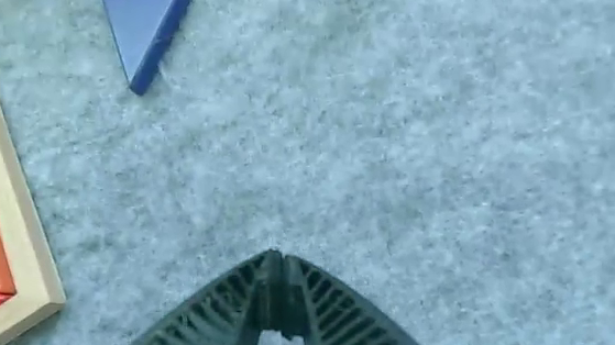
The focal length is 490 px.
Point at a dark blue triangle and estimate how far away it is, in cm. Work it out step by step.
Pixel: (143, 11)
Edges: (111, 31), (187, 7)
Size in the image = √((187 - 111)² + (31 - 7)²) = 80 px
Physical size ≈ 3.1 cm
Depth = focal length · physical size / size in the image = 490 · 3.1 / 80 = 19.0 cm
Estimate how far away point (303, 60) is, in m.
0.18
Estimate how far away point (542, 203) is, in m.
0.14
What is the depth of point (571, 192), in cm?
14.3
